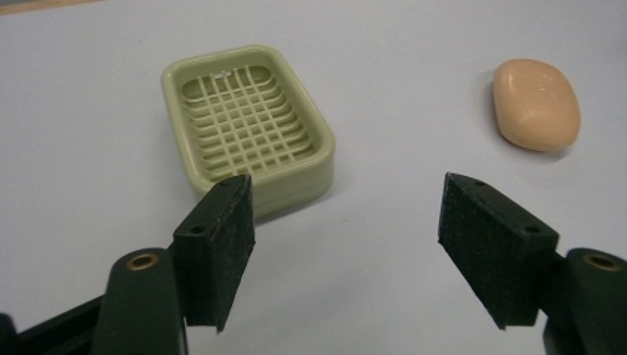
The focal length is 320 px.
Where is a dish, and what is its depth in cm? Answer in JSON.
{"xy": [249, 123], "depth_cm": 21.5}
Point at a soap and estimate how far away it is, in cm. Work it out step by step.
Pixel: (536, 102)
Endpoints: (494, 106), (578, 106)
Apparent size = 578 − 494 = 84 px
Actual size ≈ 5.7 cm
Distance = focal length × actual size / apparent size = 320 × 5.7 / 84 = 21.7 cm
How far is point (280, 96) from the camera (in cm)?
22.2
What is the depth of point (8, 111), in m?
0.23
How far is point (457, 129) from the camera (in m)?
0.24
